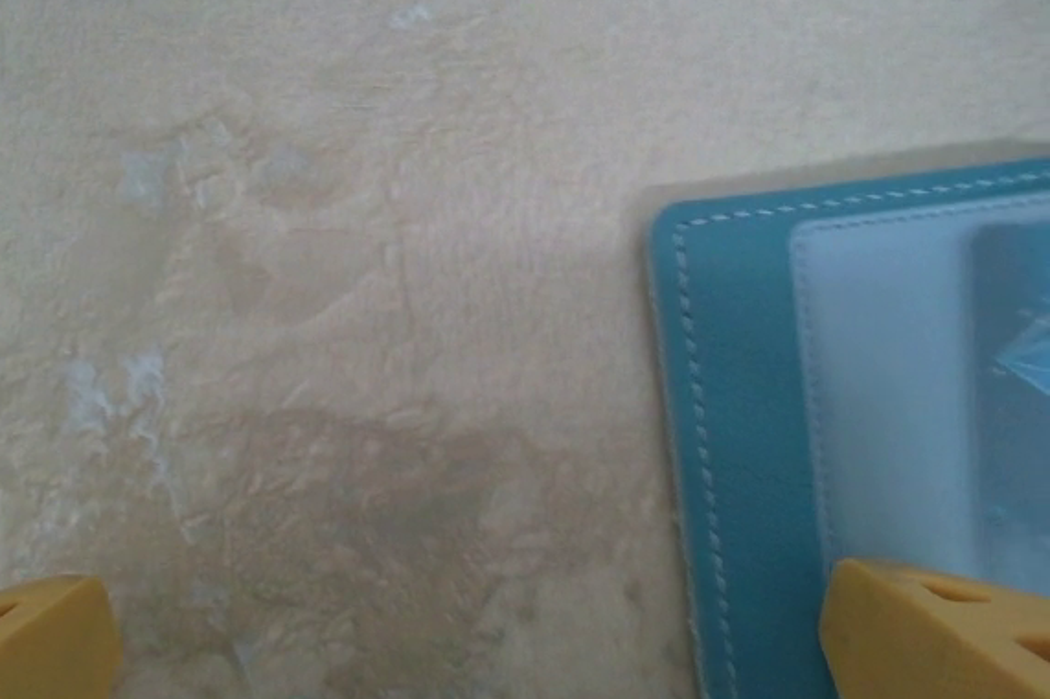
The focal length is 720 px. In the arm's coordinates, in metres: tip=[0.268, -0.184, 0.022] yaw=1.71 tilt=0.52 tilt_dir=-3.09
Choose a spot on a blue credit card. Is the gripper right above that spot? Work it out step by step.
Blue credit card: at (1006, 254)
Going straight down, the gripper lands at: (457, 585)
Offset right in the image ≈ 0.071 m
Offset up in the image ≈ 0.046 m
Image right, in the arm's axes = (cos(yaw), sin(yaw)) = (cos(1.71), sin(1.71)) = (-0.139, 0.990)
Image up, in the arm's axes = (-sin(yaw), cos(yaw)) = (-0.990, -0.139)
Move = offset right × image right + offset up × image up = 0.071 × (-0.139, 0.990) + 0.046 × (-0.990, -0.139) = (-0.055, 0.064) m
New position = tip + move = (0.268, -0.184) + (-0.055, 0.064) = (0.213, -0.120) m
Distance to move = √((-0.055)² + 0.064²) = 0.084 m
Lined up (within 0.02 m)? 0.084 ≥ 0.02, so no
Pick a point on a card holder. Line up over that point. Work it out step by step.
Card holder: at (826, 368)
Going straight down, the gripper lands at: (457, 585)
Offset right in the image ≈ 0.048 m
Offset up in the image ≈ 0.030 m
Image right, in the arm's axes = (cos(yaw), sin(yaw)) = (cos(1.71), sin(1.71)) = (-0.139, 0.990)
Image up, in the arm's axes = (-sin(yaw), cos(yaw)) = (-0.990, -0.139)
Move = offset right × image right + offset up × image up = 0.048 × (-0.139, 0.990) + 0.030 × (-0.990, -0.139) = (-0.036, 0.043) m
New position = tip + move = (0.268, -0.184) + (-0.036, 0.043) = (0.232, -0.141) m
Distance to move = √((-0.036)² + 0.043²) = 0.056 m
Lined up before the move (within 0.02 m)? 0.056 ≥ 0.02, so no
